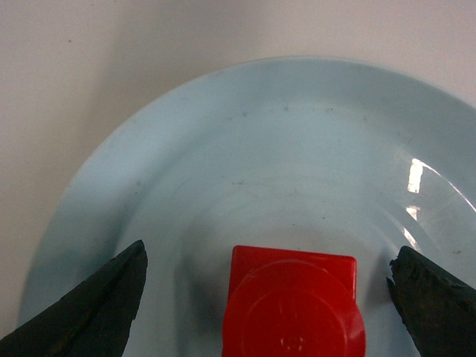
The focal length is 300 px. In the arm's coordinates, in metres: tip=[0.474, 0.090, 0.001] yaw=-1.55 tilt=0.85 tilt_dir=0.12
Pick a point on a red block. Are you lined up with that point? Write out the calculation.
Red block: pixel (294, 305)
Where the gripper would land if lowered straight down: (271, 251)
Error right in the picture ~ 0.007 m
Error up in the picture ~ -0.014 m
Picture right, in the arm's axes = (cos(yaw), sin(yaw)) = (cos(-1.55), sin(-1.55)) = (0.021, -1.000)
Picture up, in the arm's axes = (-sin(yaw), cos(yaw)) = (1.000, 0.021)
Move = error right * picture right + error up * picture up = 0.007 * (0.021, -1.000) + (-0.014) * (1.000, 0.021) = (-0.014, -0.007) m
Target = tip + move = (0.474, 0.090) + (-0.014, -0.007) = (0.460, 0.083) m
Distance to move = sqrt((-0.014)**2 + (-0.007)**2) = 0.016 m
Lined up (within 0.02 m)? 0.016 < 0.02, so yes
